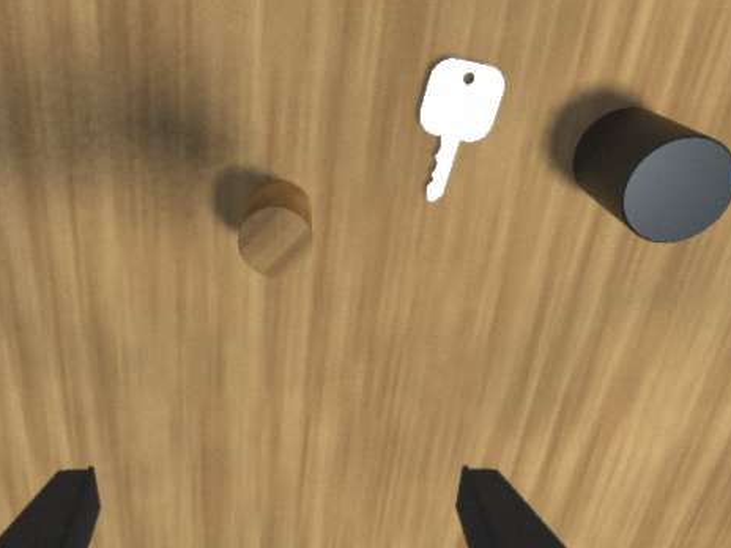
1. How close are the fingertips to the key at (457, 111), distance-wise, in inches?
I estimate 5.8 in.
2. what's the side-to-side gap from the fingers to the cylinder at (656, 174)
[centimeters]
That's 10.5 cm right.
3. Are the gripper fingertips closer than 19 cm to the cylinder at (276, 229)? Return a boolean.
true
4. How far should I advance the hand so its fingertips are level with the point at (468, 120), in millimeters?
About 130 mm along the axis.
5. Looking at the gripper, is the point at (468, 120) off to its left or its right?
Confirmed: right.
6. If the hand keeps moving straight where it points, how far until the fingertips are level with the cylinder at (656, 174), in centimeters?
About 9.2 cm.
